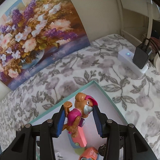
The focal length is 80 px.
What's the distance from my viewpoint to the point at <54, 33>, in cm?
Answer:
I'd estimate 26.2 centimeters.
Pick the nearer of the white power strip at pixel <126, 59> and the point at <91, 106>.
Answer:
Looks like the point at <91, 106>.
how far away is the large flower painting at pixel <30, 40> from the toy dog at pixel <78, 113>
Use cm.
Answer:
Straight line: 34.1 centimeters.
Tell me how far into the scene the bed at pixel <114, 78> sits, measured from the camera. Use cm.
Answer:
About 22.0 centimeters.
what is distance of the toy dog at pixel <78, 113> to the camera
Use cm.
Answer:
Roughly 9.8 centimeters.
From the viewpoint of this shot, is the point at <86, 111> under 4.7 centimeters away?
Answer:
no
